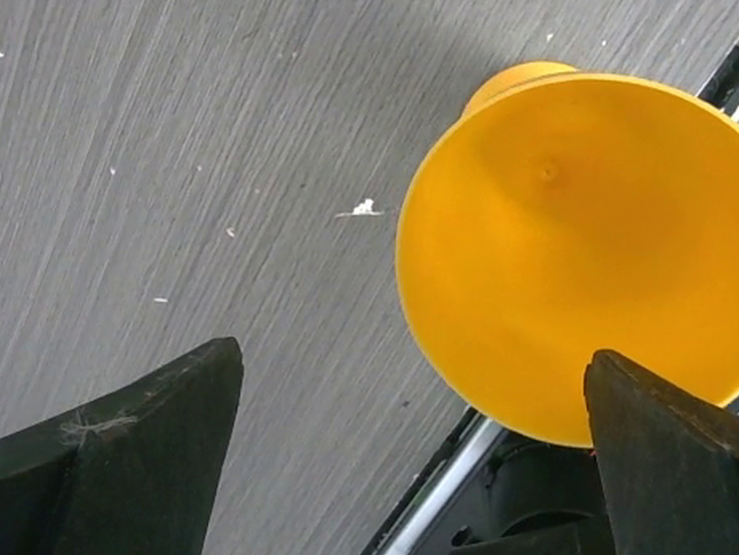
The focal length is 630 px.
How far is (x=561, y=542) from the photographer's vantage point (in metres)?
0.210

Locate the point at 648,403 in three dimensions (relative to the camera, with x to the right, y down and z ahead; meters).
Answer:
(0.047, 0.021, 0.103)

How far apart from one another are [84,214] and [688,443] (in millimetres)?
317

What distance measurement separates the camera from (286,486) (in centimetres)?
37.0

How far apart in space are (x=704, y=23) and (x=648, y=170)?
13.3 cm

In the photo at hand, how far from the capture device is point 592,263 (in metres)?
0.186

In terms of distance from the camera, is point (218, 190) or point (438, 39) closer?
point (438, 39)

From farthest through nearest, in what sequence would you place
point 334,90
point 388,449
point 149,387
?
point 388,449 → point 334,90 → point 149,387

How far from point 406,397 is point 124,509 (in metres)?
0.250

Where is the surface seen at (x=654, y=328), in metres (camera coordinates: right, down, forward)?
(0.077, 0.014, 0.163)

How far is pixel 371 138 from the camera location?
0.293 metres

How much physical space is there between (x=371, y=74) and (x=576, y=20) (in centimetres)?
9.2

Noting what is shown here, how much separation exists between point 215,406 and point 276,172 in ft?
0.625

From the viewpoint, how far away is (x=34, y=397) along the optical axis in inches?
14.91

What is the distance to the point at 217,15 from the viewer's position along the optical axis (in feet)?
0.943

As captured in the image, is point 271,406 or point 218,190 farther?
point 271,406

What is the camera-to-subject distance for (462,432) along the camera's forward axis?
13.23 inches

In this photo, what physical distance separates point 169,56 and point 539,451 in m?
0.254

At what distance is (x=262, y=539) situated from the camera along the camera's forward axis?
0.387 meters

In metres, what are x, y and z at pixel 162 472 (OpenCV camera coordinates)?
(-0.034, 0.032, 0.106)

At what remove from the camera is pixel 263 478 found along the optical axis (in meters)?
0.370

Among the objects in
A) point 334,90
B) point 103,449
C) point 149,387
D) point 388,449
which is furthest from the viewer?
point 388,449

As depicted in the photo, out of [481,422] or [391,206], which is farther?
[481,422]
